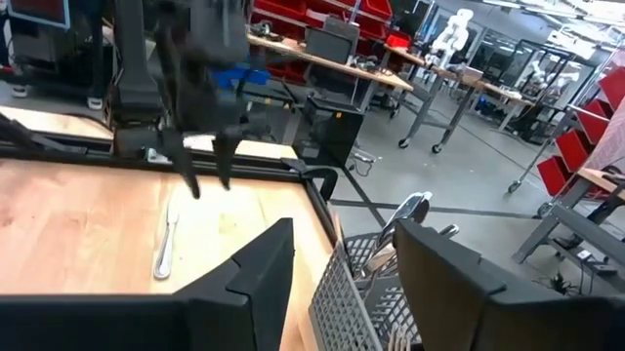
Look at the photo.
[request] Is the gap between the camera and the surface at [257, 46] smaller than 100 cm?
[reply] No
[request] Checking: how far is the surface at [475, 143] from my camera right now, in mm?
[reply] 5054
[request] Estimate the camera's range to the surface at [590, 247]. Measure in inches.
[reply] 92.6
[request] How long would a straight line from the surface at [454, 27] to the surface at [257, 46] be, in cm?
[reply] 203.5
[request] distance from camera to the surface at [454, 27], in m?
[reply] 3.242
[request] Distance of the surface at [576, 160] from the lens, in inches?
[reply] 125.6
